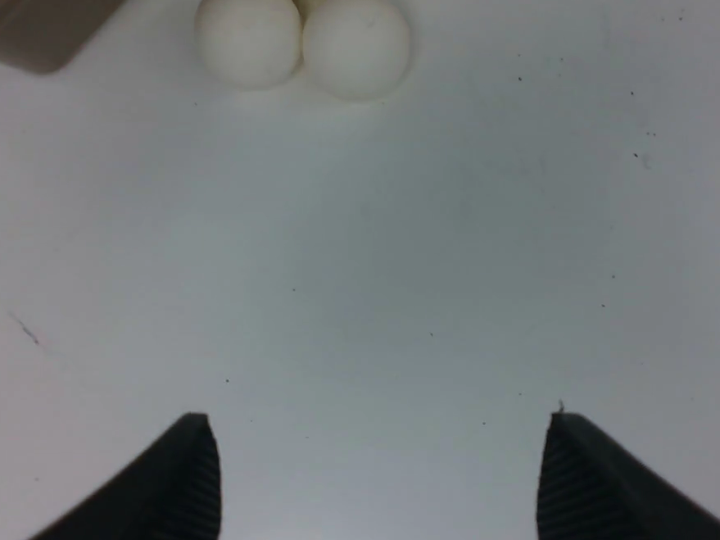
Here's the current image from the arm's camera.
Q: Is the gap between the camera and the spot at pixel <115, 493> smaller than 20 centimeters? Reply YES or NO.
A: YES
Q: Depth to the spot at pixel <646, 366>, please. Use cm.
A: roughly 27.2 centimeters
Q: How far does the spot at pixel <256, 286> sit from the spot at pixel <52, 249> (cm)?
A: roughly 8.1 centimeters
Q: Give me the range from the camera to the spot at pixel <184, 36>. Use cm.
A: roughly 30.0 centimeters
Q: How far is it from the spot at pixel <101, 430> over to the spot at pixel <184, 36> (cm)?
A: roughly 15.8 centimeters
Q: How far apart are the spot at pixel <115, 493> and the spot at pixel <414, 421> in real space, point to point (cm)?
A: roughly 19.3 centimeters
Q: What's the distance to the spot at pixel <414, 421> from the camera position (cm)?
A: roughly 27.2 centimeters
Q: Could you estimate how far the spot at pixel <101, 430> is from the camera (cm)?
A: roughly 27.6 centimeters
